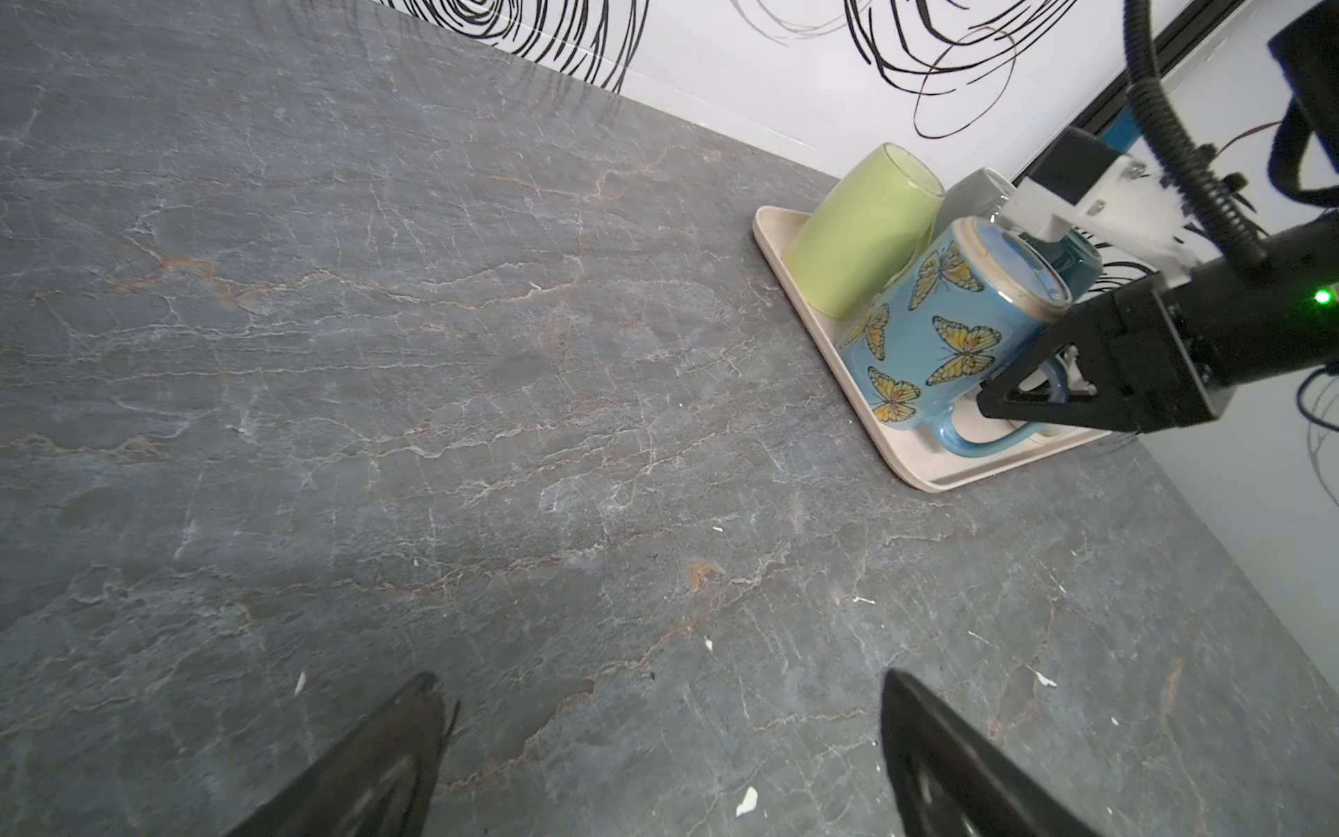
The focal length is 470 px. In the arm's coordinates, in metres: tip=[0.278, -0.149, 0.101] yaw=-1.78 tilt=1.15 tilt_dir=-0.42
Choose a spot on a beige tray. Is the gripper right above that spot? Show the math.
Beige tray: at (918, 460)
Going straight down, the gripper lands at: (549, 732)
Offset right in the picture ≈ 0.243 m
Offset up in the picture ≈ 0.165 m
Picture right, in the arm's axes = (cos(yaw), sin(yaw)) = (cos(-1.78), sin(-1.78)) = (-0.208, -0.978)
Picture up, in the arm's axes = (-sin(yaw), cos(yaw)) = (0.978, -0.208)
Move = offset right × picture right + offset up × picture up = 0.243 × (-0.208, -0.978) + 0.165 × (0.978, -0.208) = (0.111, -0.272) m
Goal = tip + move = (0.278, -0.149) + (0.111, -0.272) = (0.389, -0.421) m
Length of the move = √(0.111² + (-0.272)²) = 0.294 m
Lined up (within 0.02 m)? 0.294 ≥ 0.02, so no
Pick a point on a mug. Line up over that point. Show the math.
Mug: at (867, 228)
Going straight down, the gripper lands at: (549, 732)
Offset right in the picture ≈ 0.172 m
Offset up in the picture ≈ 0.294 m
Picture right, in the arm's axes = (cos(yaw), sin(yaw)) = (cos(-1.78), sin(-1.78)) = (-0.208, -0.978)
Picture up, in the arm's axes = (-sin(yaw), cos(yaw)) = (0.978, -0.208)
Move = offset right × picture right + offset up × picture up = 0.172 × (-0.208, -0.978) + 0.294 × (0.978, -0.208) = (0.252, -0.229) m
Goal = tip + move = (0.278, -0.149) + (0.252, -0.229) = (0.530, -0.378) m
Length of the move = √(0.252² + (-0.229)²) = 0.341 m
Lined up before moving (within 0.02 m)? 0.341 ≥ 0.02, so no
